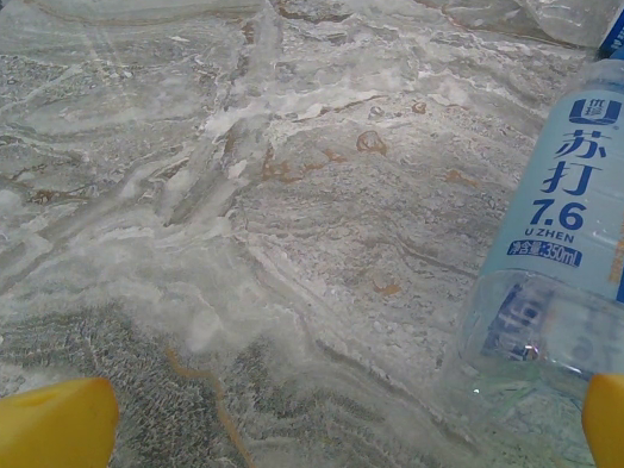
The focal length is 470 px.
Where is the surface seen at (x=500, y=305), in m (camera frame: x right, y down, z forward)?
(0.045, 0.017, 0.109)

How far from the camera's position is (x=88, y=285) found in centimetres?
17.8

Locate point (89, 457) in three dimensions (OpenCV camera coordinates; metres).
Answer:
(-0.041, 0.041, 0.089)

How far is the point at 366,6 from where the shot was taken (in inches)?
11.04

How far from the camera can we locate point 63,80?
254mm

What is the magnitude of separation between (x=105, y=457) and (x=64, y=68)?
234 millimetres

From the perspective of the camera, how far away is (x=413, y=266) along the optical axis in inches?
6.78

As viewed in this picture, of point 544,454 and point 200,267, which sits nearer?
point 544,454

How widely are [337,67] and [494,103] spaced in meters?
0.083

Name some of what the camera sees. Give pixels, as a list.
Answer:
- clear soda-water bottle [615, 216]

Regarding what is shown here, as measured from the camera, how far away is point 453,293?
0.165m

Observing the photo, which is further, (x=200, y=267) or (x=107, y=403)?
(x=200, y=267)

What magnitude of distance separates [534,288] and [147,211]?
0.499ft

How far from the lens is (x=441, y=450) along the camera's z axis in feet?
0.444

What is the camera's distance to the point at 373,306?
16.4cm

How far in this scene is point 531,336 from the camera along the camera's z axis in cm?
10.4

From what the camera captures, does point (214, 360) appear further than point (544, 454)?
Yes
